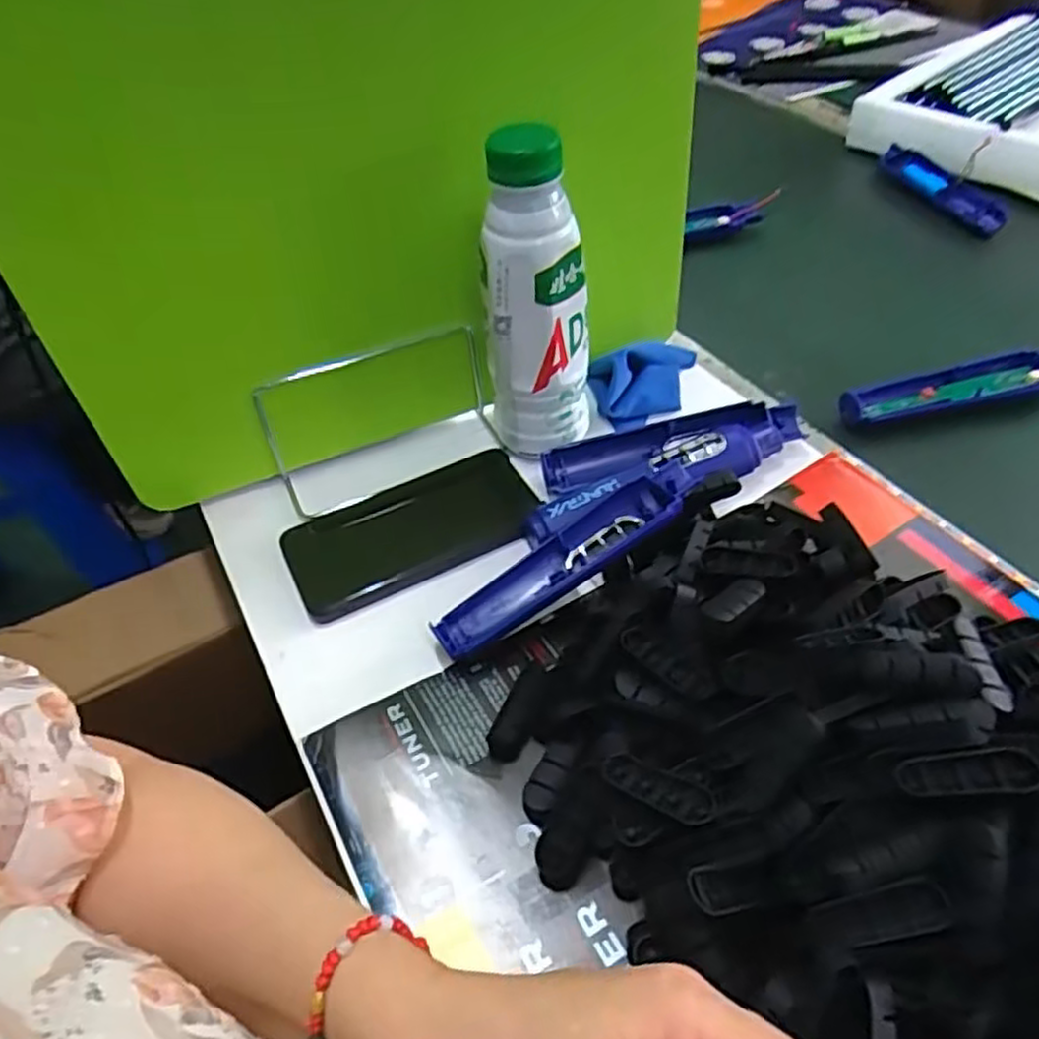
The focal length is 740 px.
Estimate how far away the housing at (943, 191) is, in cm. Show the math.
Opposite edges: (884, 153), (1002, 227)
Actual size ≈ 14.4 cm
Size in pixels = √((1002 - 884)² + (227 - 153)²) = 139 px
Depth = focal length × actual size / size in pixels = 740 × 14.4 / 139 = 76.7 cm
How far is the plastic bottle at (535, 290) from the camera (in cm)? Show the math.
Opposite edges: (518, 122), (547, 451)
Actual size ≈ 19.9 cm
Size in pixels = √((547 - 518)² + (451 - 122)²) = 330 px
Depth = focal length × actual size / size in pixels = 740 × 19.9 / 330 = 44.6 cm
